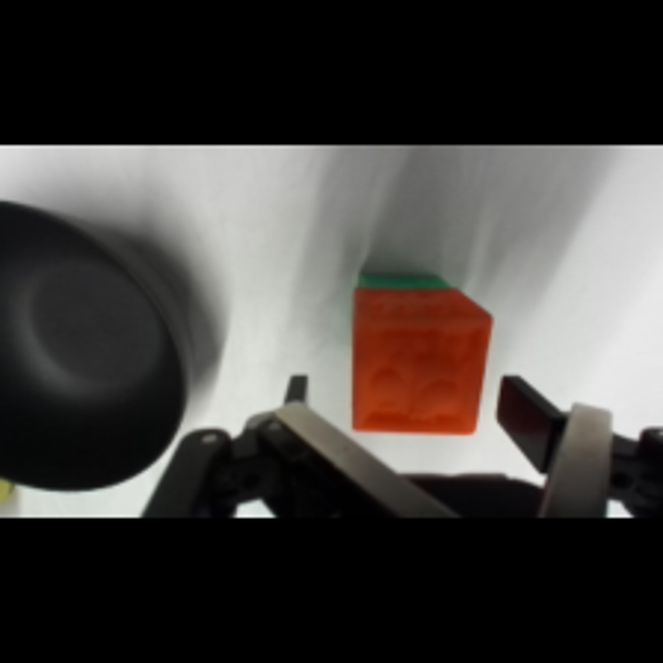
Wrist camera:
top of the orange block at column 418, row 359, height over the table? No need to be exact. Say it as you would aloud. Ten centimetres.
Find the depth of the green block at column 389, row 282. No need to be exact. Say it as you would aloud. Twenty-three centimetres.
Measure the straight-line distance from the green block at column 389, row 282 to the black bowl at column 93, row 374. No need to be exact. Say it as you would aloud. Twenty-three centimetres.
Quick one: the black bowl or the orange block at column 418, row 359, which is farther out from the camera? The black bowl.
